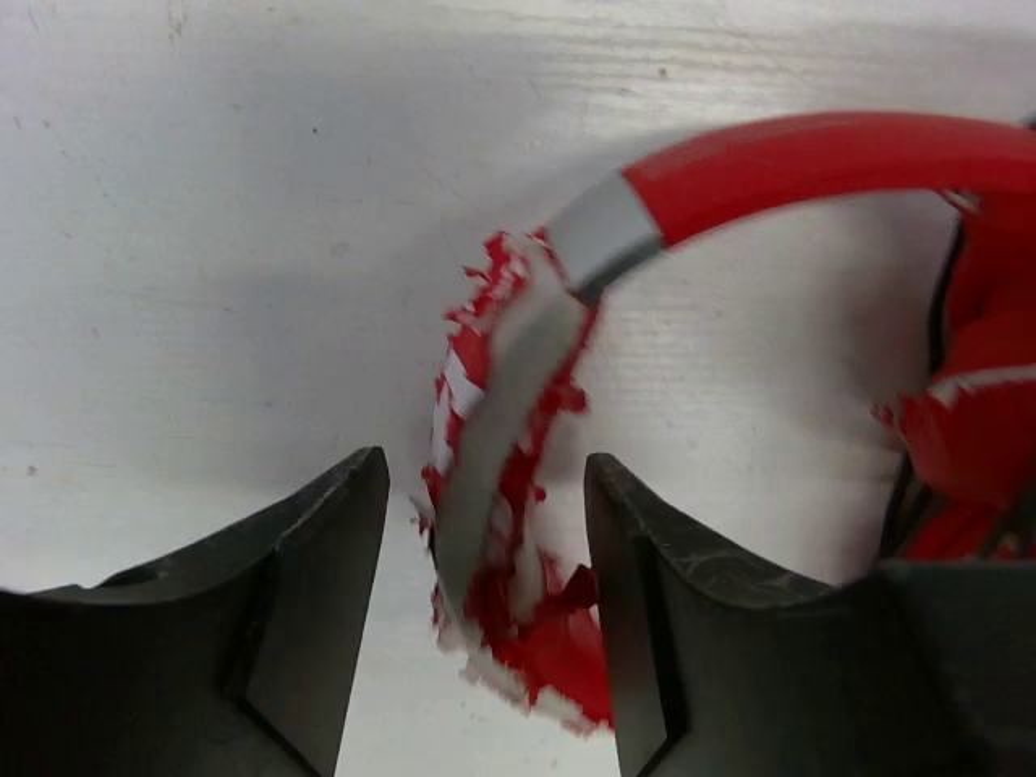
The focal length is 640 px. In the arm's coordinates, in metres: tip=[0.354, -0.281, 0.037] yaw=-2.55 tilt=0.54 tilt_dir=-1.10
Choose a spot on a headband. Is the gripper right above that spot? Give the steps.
Headband: pixel (502, 405)
Where the gripper would land: (483, 466)
Offset right in the image: about 0.003 m
Offset up in the image: about 0.028 m
Image right, in the arm's axes = (cos(yaw), sin(yaw)) = (cos(-2.55), sin(-2.55)) = (-0.830, -0.558)
Image up, in the arm's axes = (-sin(yaw), cos(yaw)) = (0.558, -0.830)
Move = offset right * image right + offset up * image up = 0.003 * (-0.830, -0.558) + 0.028 * (0.558, -0.830) = (0.013, -0.025) m
Goal = tip + move = (0.354, -0.281) + (0.013, -0.025) = (0.367, -0.306) m
Length of the move = sqrt(0.013^2 + (-0.025)^2) = 0.028 m
Lined up (within 0.02 m)? 0.028 >= 0.02, so no
